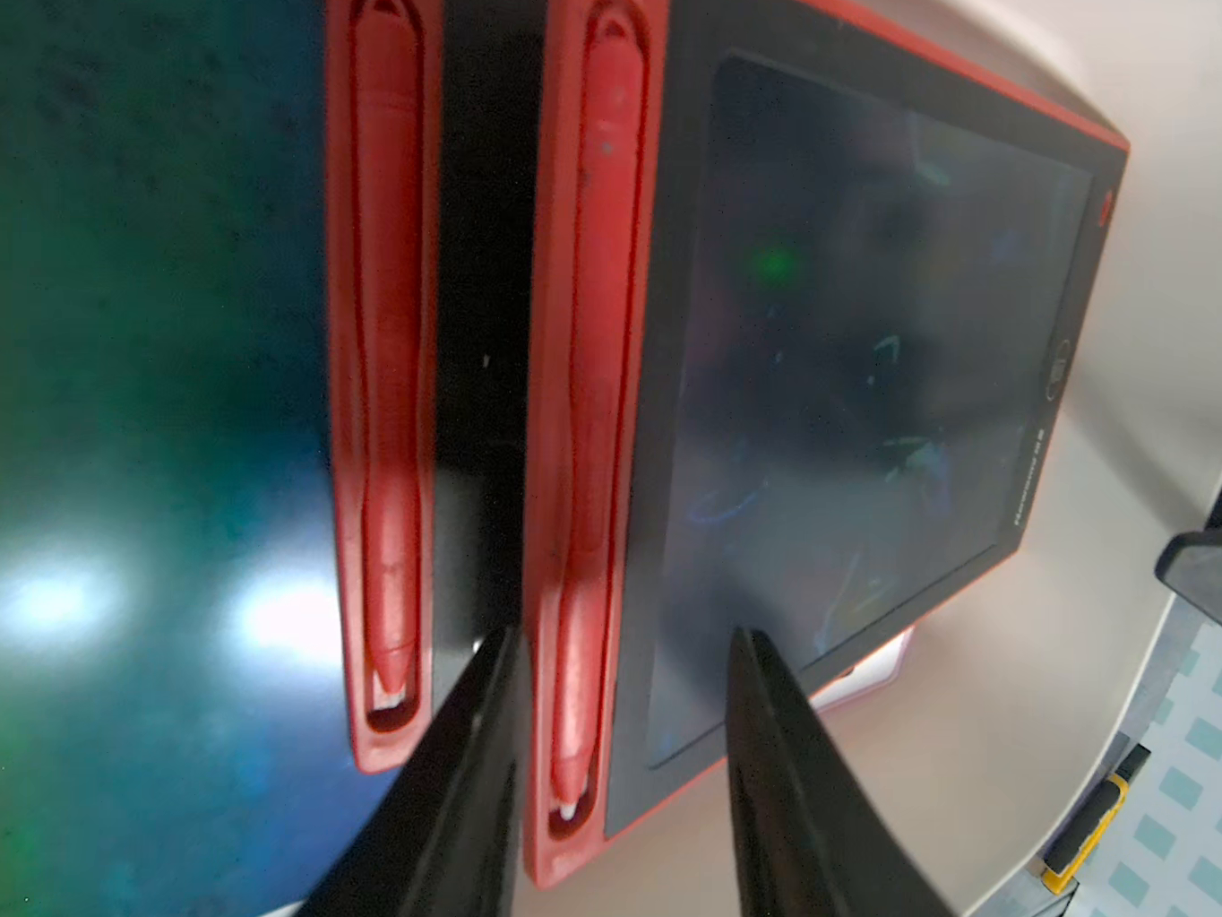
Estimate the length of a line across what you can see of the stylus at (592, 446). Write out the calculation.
Real size ≈ 12.7 cm
Opposite edges: (572, 820), (617, 6)
Size in the image = √((617 - 572)² + (820 - 6)²) = 815 px
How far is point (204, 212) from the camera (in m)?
0.09
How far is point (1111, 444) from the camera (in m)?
0.21
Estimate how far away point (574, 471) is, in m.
0.09
